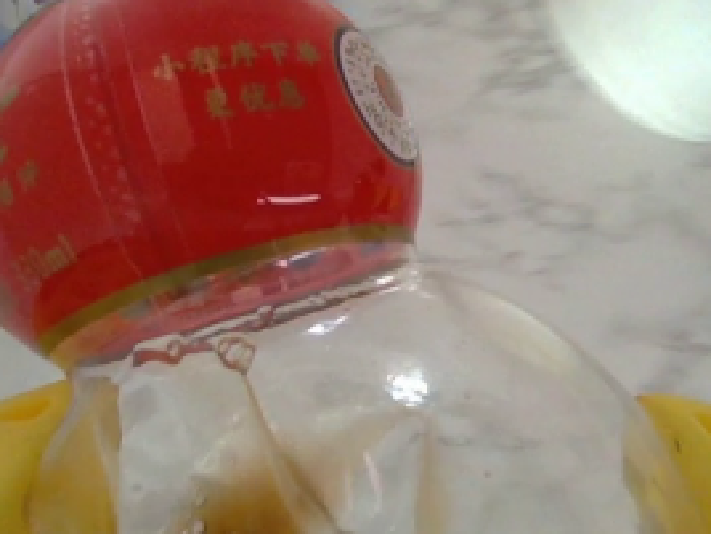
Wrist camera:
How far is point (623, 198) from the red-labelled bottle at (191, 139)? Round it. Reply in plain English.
Around 17 inches.
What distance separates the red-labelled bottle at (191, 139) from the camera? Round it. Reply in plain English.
The red-labelled bottle at (191, 139) sits about 3 inches away.
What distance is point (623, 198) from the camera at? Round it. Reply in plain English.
The depth is 18 inches.
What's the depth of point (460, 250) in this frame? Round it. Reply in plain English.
Depth: 15 inches.
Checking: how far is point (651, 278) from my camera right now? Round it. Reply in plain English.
Estimated at 17 inches.
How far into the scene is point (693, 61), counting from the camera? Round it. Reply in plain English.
Roughly 17 inches.
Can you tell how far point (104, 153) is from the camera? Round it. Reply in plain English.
It's 3 inches away.
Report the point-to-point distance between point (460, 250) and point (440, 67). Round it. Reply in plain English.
Around 6 inches.
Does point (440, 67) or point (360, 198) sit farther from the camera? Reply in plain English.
It's point (440, 67).
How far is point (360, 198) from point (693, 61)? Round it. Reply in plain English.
Around 18 inches.
